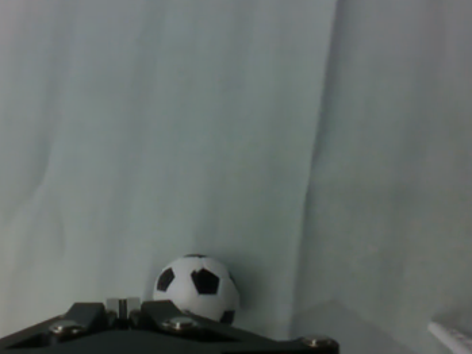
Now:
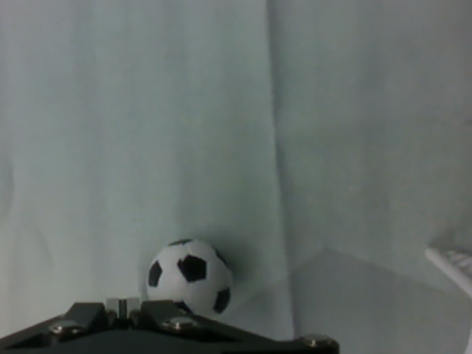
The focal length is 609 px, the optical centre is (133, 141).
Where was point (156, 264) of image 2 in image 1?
[168, 270]
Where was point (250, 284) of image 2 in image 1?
[253, 316]
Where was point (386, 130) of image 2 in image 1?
[416, 199]
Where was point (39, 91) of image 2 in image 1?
[95, 83]
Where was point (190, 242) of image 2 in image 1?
[206, 258]
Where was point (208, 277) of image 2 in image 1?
[219, 294]
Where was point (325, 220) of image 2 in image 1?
[338, 272]
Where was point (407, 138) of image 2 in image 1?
[434, 212]
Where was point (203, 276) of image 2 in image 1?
[214, 291]
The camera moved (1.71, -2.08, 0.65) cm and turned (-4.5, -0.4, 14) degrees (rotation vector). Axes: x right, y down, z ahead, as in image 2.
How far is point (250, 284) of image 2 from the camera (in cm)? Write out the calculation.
Match in image 1: (253, 316)
Lens distortion: small
Corrected for the turn = (253, 316) rotated by (4.5, 0.4, -14) degrees = (288, 232)
Parallax in y = 232 - 284 = -52 px
Pixels from centre = 232 - 141 = 91 px
Depth = (focal length * move down - pixels from centre * move ahead) / parallax = (609 * (-2.08) - 91 * 0.65) / (-52) = (-1266.72 - 59.15) / (-52) = -1325.87 / (-52) = 25.5 cm
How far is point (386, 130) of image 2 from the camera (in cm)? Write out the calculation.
Match in image 1: (416, 199)
Lens distortion: small
Corrected for the turn = (416, 199) rotated by (4.5, 0.4, -14) degrees = (421, 81)
Parallax in y = 81 - 130 = -49 px
Pixels from centre = 81 - 141 = -60 px
Depth = (focal length * move down - pixels from centre * move ahead) / parallax = (609 * (-2.08) - (-60) * 0.65) / (-49) = (-1266.72 - (-39)) / (-49) = -1227.72 / (-49) = 25.1 cm
